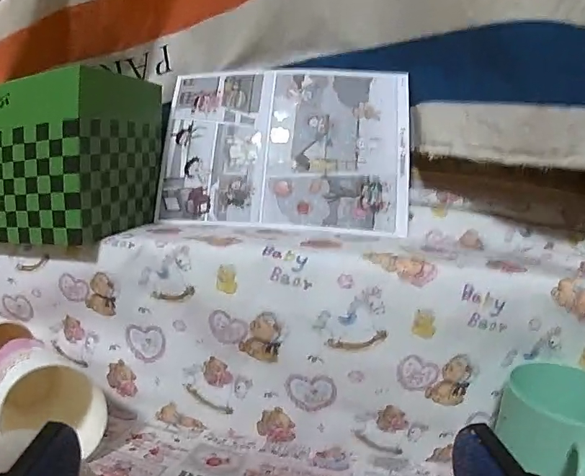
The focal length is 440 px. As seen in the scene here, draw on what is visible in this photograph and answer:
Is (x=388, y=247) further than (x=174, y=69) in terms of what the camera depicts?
No

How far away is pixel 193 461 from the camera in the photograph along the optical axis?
0.273 m

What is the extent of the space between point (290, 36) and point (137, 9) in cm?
15.7

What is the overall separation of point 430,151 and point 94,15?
0.342 m

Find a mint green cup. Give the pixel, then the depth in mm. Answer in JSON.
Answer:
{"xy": [563, 424], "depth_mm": 184}

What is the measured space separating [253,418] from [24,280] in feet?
0.726

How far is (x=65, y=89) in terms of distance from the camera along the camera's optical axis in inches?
10.73

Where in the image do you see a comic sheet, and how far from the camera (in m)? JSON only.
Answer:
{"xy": [286, 150], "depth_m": 0.391}

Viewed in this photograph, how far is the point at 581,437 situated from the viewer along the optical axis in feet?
0.576

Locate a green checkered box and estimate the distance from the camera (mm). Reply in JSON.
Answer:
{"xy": [50, 165], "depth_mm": 284}

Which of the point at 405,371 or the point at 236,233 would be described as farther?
the point at 236,233

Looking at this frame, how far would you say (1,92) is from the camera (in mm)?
282

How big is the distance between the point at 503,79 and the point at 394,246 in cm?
15.8

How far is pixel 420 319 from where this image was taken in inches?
10.57

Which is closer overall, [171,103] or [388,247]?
[388,247]

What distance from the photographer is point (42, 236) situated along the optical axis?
11.70 inches

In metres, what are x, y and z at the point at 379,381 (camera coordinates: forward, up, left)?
(0.279, -0.094, -0.059)

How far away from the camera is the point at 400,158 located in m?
0.382

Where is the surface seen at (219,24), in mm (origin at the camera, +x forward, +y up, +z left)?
(407, 217, 70)

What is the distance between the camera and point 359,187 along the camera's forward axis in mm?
380
